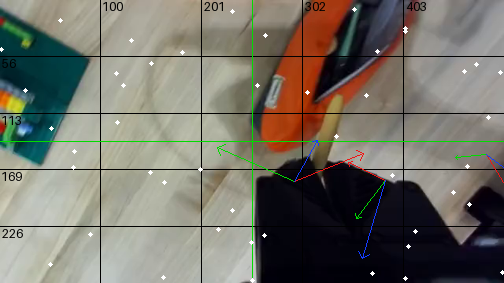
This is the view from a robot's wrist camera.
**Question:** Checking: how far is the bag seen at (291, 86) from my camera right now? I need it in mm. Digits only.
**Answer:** 306

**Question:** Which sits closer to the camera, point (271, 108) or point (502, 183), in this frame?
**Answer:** point (271, 108)

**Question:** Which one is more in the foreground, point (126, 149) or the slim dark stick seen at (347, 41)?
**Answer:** slim dark stick seen at (347, 41)

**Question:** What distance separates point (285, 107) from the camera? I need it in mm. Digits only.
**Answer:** 312

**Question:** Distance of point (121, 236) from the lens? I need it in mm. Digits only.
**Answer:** 416

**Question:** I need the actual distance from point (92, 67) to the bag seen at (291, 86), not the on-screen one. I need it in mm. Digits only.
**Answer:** 257

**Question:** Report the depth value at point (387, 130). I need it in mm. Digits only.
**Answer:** 398

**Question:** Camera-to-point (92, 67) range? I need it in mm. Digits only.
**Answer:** 368

